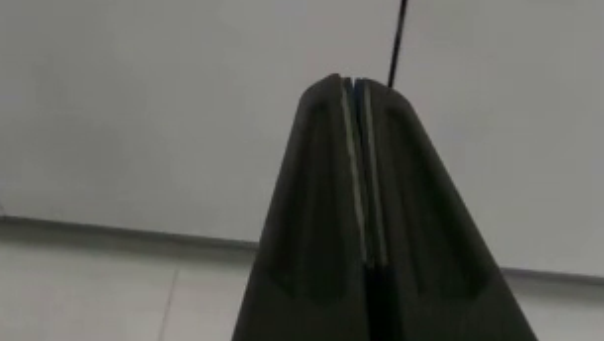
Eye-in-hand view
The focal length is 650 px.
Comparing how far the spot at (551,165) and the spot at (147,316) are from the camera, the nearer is the spot at (551,165).
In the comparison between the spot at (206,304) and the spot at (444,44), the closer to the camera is the spot at (444,44).
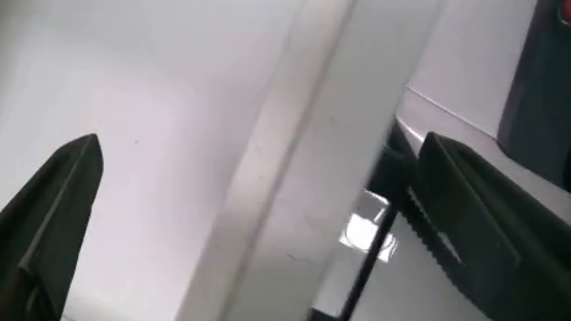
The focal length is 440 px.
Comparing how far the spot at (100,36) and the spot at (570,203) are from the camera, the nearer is the spot at (100,36).
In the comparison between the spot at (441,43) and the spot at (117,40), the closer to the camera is the spot at (117,40).
